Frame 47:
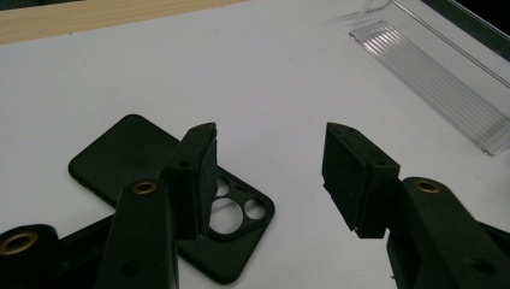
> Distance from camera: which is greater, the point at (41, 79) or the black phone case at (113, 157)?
point at (41, 79)
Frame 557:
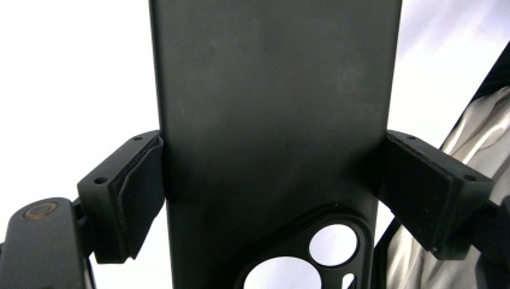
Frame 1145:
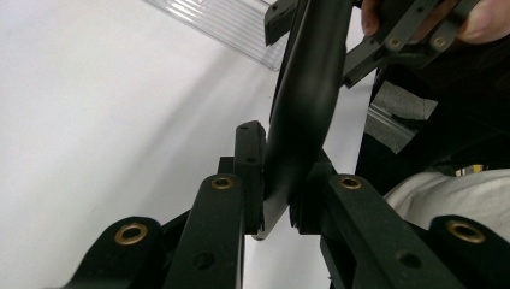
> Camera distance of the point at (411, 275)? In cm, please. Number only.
4.5
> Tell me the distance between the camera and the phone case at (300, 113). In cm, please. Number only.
6.1
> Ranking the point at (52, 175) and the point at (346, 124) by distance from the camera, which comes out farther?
point at (346, 124)
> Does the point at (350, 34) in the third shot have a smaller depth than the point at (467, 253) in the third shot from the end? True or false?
false
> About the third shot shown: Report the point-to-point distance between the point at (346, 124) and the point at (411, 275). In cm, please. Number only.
28.9
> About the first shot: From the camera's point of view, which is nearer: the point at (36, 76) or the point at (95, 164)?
point at (95, 164)
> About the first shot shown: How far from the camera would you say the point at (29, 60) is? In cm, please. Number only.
26.7
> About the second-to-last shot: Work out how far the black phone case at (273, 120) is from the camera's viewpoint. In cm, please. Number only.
7.6
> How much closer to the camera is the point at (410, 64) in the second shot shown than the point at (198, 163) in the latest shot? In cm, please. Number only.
5.6
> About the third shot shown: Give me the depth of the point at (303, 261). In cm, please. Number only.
22.2
